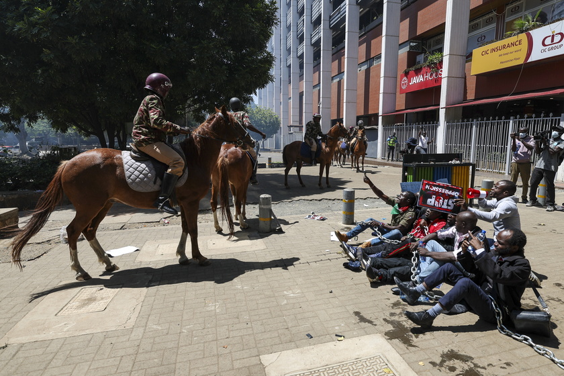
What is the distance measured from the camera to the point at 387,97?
2539cm

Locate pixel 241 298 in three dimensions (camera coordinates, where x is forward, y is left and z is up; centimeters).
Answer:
(417, 54, -147)

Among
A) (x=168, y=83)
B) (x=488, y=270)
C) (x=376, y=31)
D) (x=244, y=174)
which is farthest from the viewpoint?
(x=376, y=31)

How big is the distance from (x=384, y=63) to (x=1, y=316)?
86.6 ft

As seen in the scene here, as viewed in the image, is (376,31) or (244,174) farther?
(376,31)

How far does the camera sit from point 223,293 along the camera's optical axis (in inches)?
170

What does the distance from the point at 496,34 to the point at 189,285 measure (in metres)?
22.8

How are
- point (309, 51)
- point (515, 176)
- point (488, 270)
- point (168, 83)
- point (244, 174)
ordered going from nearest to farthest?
1. point (488, 270)
2. point (168, 83)
3. point (244, 174)
4. point (515, 176)
5. point (309, 51)

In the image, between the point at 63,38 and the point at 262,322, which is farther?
the point at 63,38

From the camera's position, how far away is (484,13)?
64.4 feet

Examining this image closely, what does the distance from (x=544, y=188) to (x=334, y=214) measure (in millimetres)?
6024

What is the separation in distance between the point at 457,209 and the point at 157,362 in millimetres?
4656

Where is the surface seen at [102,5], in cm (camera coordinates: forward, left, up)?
(990, 567, 575)

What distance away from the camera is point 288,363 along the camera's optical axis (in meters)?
2.92

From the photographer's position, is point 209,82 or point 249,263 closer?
point 249,263

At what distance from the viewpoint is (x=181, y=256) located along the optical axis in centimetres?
536

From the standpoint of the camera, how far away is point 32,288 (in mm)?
4602

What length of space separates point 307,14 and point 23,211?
140 feet

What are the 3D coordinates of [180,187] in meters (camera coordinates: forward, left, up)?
(5.11, 1.66, 0.01)

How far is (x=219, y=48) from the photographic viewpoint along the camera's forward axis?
11727 mm

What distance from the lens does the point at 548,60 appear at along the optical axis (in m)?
14.8

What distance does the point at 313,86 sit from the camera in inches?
1850

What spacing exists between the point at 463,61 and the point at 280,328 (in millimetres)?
21322
